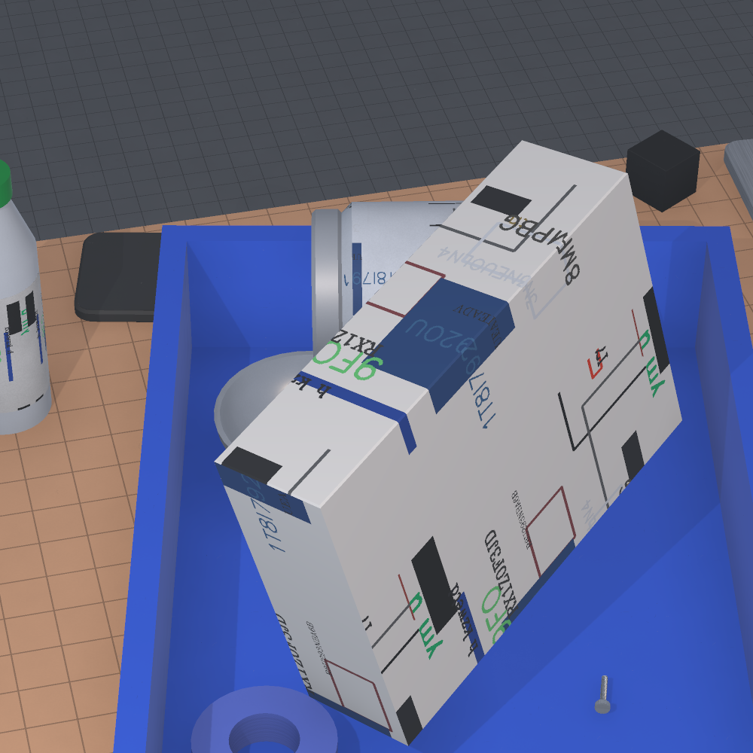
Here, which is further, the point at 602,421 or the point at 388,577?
the point at 602,421

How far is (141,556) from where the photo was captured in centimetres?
116.5

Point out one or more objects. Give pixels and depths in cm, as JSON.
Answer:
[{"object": "box", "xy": [457, 439], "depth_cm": 109.3}]

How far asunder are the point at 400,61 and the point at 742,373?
1.851 m

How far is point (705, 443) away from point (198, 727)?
1.091 feet

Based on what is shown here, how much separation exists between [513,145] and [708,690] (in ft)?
5.862

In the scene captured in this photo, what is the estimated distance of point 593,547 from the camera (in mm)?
1275

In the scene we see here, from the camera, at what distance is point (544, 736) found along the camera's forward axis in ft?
3.870

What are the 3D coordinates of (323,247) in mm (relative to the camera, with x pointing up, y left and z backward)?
(63, 26, -1255)

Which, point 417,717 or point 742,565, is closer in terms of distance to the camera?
point 417,717

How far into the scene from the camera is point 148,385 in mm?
1256

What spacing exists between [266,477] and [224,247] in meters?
0.321

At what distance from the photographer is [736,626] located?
48.58 inches

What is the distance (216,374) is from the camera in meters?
1.375

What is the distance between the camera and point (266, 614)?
123.8 cm

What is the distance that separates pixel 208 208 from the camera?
9.327ft

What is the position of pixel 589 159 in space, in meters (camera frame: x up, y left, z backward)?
(0.247, -0.242, -2.921)

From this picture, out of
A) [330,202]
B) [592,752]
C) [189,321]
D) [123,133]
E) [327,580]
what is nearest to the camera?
[327,580]
